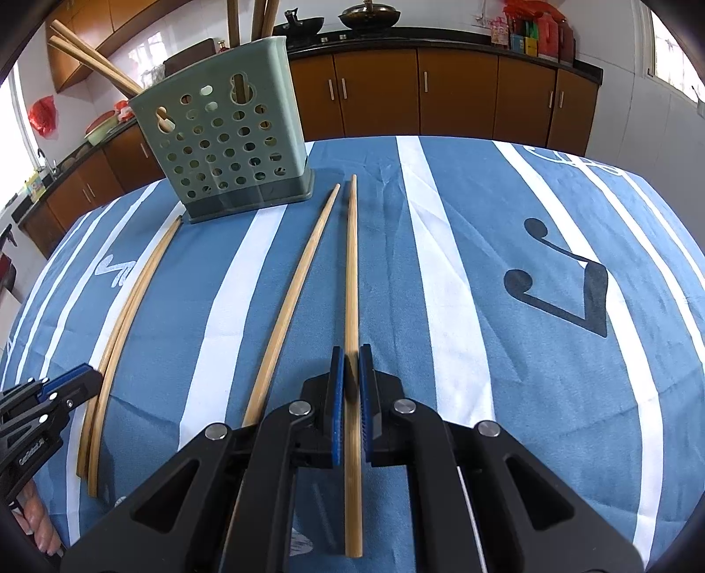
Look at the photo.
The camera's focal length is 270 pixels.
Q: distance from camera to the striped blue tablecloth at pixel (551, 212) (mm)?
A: ~193 millimetres
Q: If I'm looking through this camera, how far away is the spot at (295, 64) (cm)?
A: ~91.1 centimetres
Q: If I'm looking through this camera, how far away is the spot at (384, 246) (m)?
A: ~0.182 metres
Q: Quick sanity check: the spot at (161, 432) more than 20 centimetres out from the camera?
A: no
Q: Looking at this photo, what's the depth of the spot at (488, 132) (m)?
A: ~1.155 metres
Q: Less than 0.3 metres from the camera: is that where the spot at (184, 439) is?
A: yes
